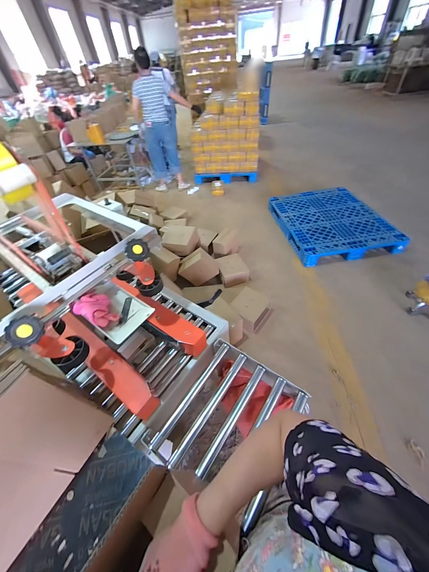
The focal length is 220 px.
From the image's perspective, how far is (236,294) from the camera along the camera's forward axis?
240.7cm

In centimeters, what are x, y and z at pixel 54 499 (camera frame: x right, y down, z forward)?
(-39.5, 52.7, 54.6)

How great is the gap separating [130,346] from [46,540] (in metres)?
1.021

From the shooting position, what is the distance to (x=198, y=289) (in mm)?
2339

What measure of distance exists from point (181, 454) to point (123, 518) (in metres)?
0.364

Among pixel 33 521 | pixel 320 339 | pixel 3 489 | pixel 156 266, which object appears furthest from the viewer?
pixel 320 339

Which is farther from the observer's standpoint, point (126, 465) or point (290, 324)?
point (290, 324)

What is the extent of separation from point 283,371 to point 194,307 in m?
1.415

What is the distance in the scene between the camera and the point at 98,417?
2.000ft

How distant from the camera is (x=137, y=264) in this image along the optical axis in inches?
28.55

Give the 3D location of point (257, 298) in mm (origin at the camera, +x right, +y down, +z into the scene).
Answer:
(396, 124, 2038)

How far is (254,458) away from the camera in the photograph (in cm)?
35.2

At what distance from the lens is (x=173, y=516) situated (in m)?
0.341

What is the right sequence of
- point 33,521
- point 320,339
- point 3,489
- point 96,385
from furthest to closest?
point 320,339, point 96,385, point 33,521, point 3,489

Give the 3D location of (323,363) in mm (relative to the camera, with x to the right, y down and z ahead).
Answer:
(970, 688, 1959)

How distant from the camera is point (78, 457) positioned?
581 millimetres

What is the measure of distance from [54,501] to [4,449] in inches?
9.33

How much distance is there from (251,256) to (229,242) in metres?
0.416

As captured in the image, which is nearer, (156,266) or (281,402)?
(281,402)

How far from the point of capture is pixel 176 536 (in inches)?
11.55

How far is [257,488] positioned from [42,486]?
532 millimetres

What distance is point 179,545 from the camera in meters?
0.284

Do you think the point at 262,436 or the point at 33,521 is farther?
the point at 33,521
